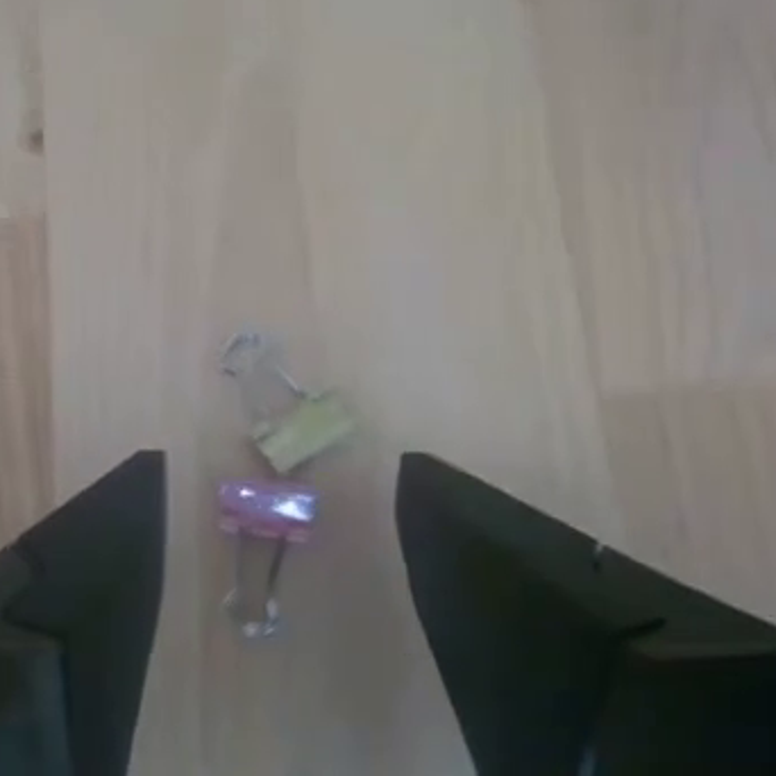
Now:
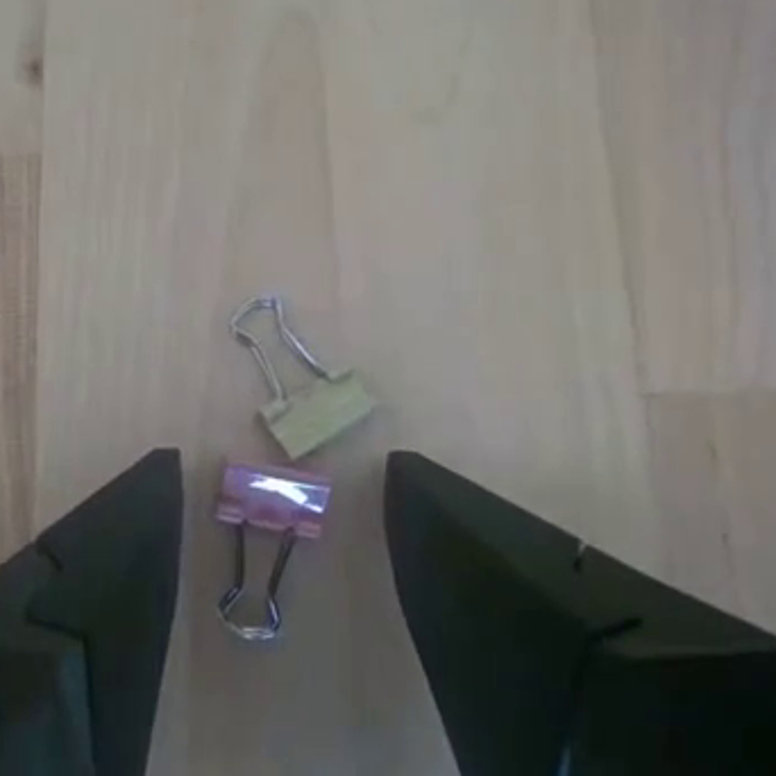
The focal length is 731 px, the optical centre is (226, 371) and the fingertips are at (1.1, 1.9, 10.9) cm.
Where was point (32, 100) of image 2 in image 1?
[36, 168]
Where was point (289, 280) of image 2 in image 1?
[267, 311]
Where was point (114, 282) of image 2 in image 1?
[112, 327]
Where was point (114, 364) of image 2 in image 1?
[118, 397]
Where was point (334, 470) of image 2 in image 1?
[319, 481]
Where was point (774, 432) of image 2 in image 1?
[723, 425]
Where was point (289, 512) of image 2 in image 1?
[281, 520]
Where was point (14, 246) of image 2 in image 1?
[27, 297]
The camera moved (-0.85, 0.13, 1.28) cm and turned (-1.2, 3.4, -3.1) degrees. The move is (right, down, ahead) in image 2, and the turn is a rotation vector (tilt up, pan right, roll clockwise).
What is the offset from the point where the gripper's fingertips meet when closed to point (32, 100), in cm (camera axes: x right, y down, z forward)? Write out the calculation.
Same point in image 1: (36, 168)
Lens distortion: small
Corrected for the turn = (36, 168) rotated by (1.2, -3.4, 3.1) degrees = (0, 136)
Disparity in y = 136 − 100 = 36 px
Pixels from centre = 136 − 371 = -235 px
Depth = (focal length × move down − pixels from centre × move ahead) / disparity = (731 × 0.13 − (-235) × 1.28) / 36 = (95.03 − (-300.8)) / 36 = 395.83 / 36 = 11.0 cm
Right of the camera = (x − centre x) × depth / focal length = (32 − 226) × 11.0 / 731 = -2.9 cm
Down from the camera = (y − centre y) × depth / focal length = (100 − 371) × 11.0 / 731 = -4.1 cm
From the fingertips = (right, down, depth) − fingertips = (-2.9, -4.1, 11.0) − (1.1, 1.9, 10.9) = (-4.0, -6.0, 0.1) cm
Between the fingers? no
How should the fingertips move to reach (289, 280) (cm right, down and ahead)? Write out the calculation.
Same point in image 1: (267, 311)
Lens distortion: small
Corrected for the turn = (267, 311) rotated by (1.2, -3.4, 3.1) degrees = (227, 297)
Disparity in x = 227 − 289 = -62 px
Pixels from centre = 227 − 226 = 1 px
Depth = (focal length × move right − pixels from centre × move ahead) / disparity = (731 × (-0.85) − 1 × 1.28) / (-62) = (-621.35 − 1.28) / (-62) = -622.63 / (-62) = 10.0 cm
Right of the camera = (x − centre x) × depth / focal length = (289 − 226) × 10.0 / 731 = 0.9 cm
Down from the camera = (y − centre y) × depth / focal length = (280 − 371) × 10.0 / 731 = -1.2 cm
From the fingertips = (right, down, depth) − fingertips = (0.9, -1.2, 10.0) − (1.1, 1.9, 10.9) = (-0.2, -3.1, -0.9) cm
Between the fingers? no
